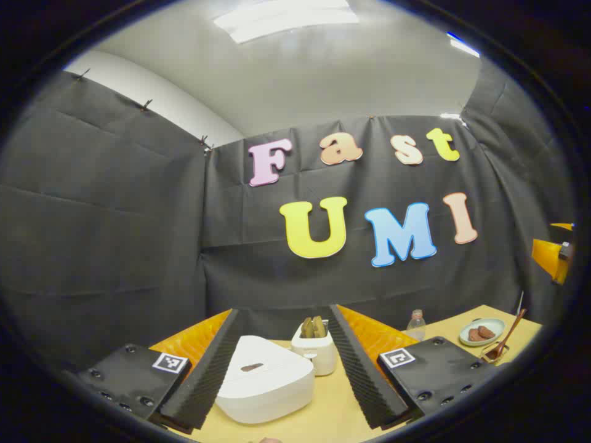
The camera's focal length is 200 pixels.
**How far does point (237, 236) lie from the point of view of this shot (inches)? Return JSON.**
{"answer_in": 44.6}

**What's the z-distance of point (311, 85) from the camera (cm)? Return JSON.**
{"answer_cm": 210.6}

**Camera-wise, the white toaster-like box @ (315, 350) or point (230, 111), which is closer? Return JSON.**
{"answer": "white toaster-like box @ (315, 350)"}

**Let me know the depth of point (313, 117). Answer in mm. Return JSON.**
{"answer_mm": 2729}

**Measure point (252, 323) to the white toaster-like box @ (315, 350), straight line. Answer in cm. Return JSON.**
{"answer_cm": 58.7}

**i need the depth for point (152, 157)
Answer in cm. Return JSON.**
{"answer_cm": 91.9}

